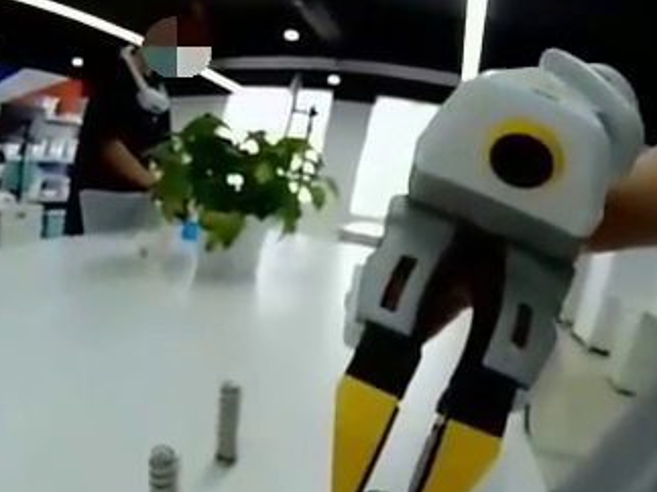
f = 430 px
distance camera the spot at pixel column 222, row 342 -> The spot at pixel column 222, row 342 lies at roughly 19.0 in from the camera.
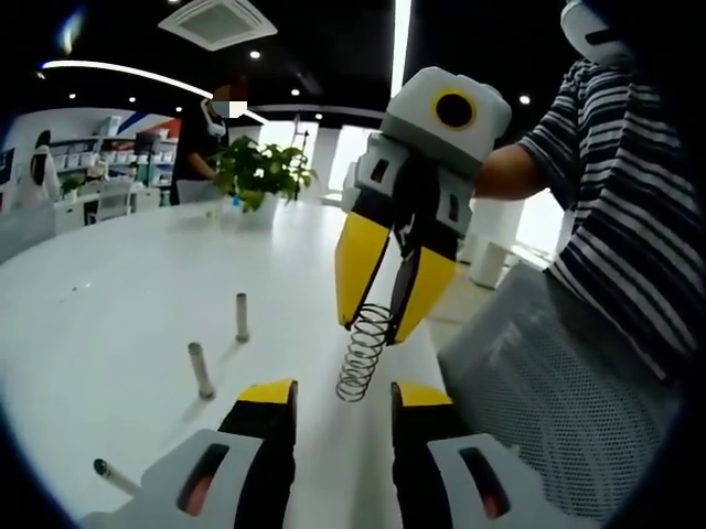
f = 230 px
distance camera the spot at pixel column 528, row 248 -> The spot at pixel column 528, row 248 lies at roughly 124.9 in from the camera.
